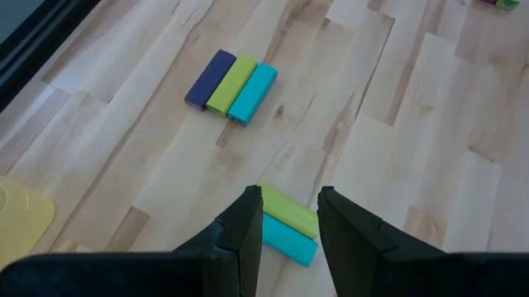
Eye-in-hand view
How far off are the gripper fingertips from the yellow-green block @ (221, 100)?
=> 8.3 inches
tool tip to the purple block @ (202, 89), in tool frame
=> Left by 3.3 inches; up by 0.7 inches; forward by 8.2 inches
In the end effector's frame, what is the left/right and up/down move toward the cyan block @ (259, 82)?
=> Left by 0.7 inches; up by 1.0 inches
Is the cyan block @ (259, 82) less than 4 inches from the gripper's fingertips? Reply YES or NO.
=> NO
